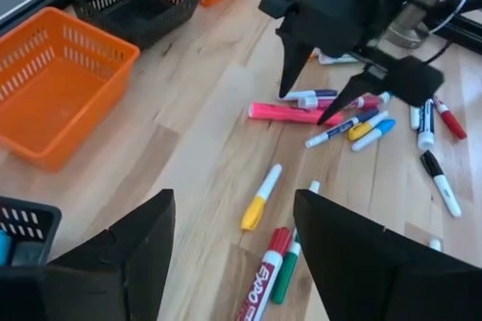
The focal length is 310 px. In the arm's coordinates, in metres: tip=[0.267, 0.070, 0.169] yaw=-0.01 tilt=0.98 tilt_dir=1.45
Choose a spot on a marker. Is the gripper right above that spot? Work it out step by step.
Marker: pixel (428, 159)
Spot straight below the gripper: (186, 301)
Offset right in the picture ≈ 0.301 m
Offset up in the picture ≈ 0.172 m
Picture right, in the arm's axes = (cos(yaw), sin(yaw)) = (cos(-0.01), sin(-0.01)) = (1.000, -0.010)
Picture up, in the arm's axes = (-sin(yaw), cos(yaw)) = (0.010, 1.000)
Move = offset right × picture right + offset up × picture up = 0.301 × (1.000, -0.010) + 0.172 × (0.010, 1.000) = (0.303, 0.169) m
Target = tip + move = (0.267, 0.070) + (0.303, 0.169) = (0.570, 0.239) m
Length of the move = √(0.303² + 0.169²) = 0.347 m
Lined up (within 0.02 m)? 0.347 ≥ 0.02, so no
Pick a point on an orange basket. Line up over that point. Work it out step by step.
Orange basket: pixel (36, 90)
Spot straight below the gripper: (186, 301)
Offset right in the picture ≈ -0.172 m
Offset up in the picture ≈ 0.197 m
Picture right, in the arm's axes = (cos(yaw), sin(yaw)) = (cos(-0.01), sin(-0.01)) = (1.000, -0.010)
Picture up, in the arm's axes = (-sin(yaw), cos(yaw)) = (0.010, 1.000)
Move = offset right × picture right + offset up × picture up = -0.172 × (1.000, -0.010) + 0.197 × (0.010, 1.000) = (-0.170, 0.199) m
Target = tip + move = (0.267, 0.070) + (-0.170, 0.199) = (0.097, 0.269) m
Length of the move = √((-0.170)² + 0.199²) = 0.262 m
Lined up before the move (within 0.02 m)? 0.262 ≥ 0.02, so no
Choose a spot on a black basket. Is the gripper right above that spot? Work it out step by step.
Black basket: pixel (137, 6)
Spot straight below the gripper: (186, 301)
Offset right in the picture ≈ -0.089 m
Offset up in the picture ≈ 0.381 m
Picture right, in the arm's axes = (cos(yaw), sin(yaw)) = (cos(-0.01), sin(-0.01)) = (1.000, -0.010)
Picture up, in the arm's axes = (-sin(yaw), cos(yaw)) = (0.010, 1.000)
Move = offset right × picture right + offset up × picture up = -0.089 × (1.000, -0.010) + 0.381 × (0.010, 1.000) = (-0.085, 0.382) m
Target = tip + move = (0.267, 0.070) + (-0.085, 0.382) = (0.182, 0.452) m
Length of the move = √((-0.085)² + 0.382²) = 0.391 m
Lined up (within 0.02 m)? 0.391 ≥ 0.02, so no
